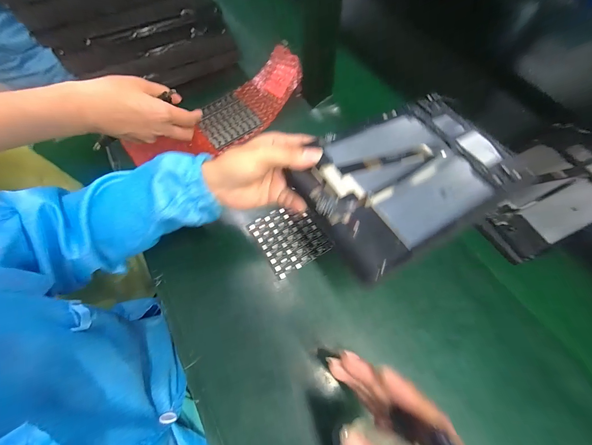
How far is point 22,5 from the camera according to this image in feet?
1.00

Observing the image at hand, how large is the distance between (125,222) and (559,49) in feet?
3.19

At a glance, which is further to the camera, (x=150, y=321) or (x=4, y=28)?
(x=4, y=28)

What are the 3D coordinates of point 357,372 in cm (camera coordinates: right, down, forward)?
(4.3, 10.5, 18.2)

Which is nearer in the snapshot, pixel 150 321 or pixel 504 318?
pixel 504 318

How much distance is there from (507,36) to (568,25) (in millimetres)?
113

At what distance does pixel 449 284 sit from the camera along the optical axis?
1.085 ft

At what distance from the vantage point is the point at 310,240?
1.196ft

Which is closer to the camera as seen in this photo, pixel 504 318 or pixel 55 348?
pixel 55 348

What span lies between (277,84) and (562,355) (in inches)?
21.49

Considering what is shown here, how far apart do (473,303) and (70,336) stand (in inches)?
17.51

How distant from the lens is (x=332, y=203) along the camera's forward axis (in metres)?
0.23

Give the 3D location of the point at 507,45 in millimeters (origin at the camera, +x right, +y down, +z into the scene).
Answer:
(551, -460, 678)

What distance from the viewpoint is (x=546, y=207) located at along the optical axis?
371 mm

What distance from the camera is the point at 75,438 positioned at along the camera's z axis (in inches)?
8.47

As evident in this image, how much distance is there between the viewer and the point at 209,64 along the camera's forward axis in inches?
17.78

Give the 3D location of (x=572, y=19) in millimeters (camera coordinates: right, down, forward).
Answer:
(643, -471, 605)

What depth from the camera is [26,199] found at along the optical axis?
25.4cm

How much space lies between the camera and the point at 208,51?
43.5 centimetres

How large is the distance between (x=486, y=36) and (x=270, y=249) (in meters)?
0.84

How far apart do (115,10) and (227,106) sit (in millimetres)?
187

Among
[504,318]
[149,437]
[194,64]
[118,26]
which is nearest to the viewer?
[149,437]

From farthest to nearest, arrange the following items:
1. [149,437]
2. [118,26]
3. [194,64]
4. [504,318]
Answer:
[194,64], [118,26], [504,318], [149,437]
